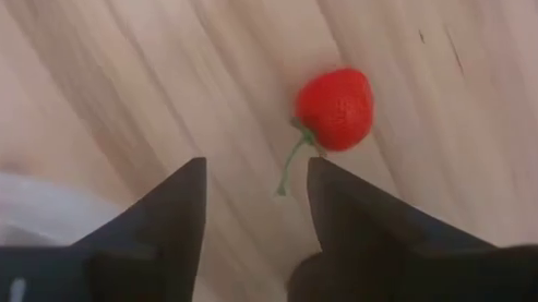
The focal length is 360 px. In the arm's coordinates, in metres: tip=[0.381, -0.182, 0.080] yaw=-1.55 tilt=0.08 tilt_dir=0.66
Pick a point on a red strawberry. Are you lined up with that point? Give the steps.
Red strawberry: pixel (335, 110)
Going straight down, the gripper lands at: (256, 94)
Gap right in the image ~ 0.036 m
Gap up in the image ~ 0.000 m
Image right, in the arm's axes = (cos(yaw), sin(yaw)) = (cos(-1.55), sin(-1.55)) = (0.021, -1.000)
Image up, in the arm's axes = (-sin(yaw), cos(yaw)) = (1.000, 0.021)
Move = gap right * image right + gap up * image up = 0.036 * (0.021, -1.000) + 0.000 * (1.000, 0.021) = (0.001, -0.036) m
Target = tip + move = (0.381, -0.182) + (0.001, -0.036) = (0.382, -0.218) m
Distance to move = sqrt(0.001**2 + (-0.036)**2) = 0.036 m
Lined up (within 0.02 m)? 0.036 >= 0.02, so no
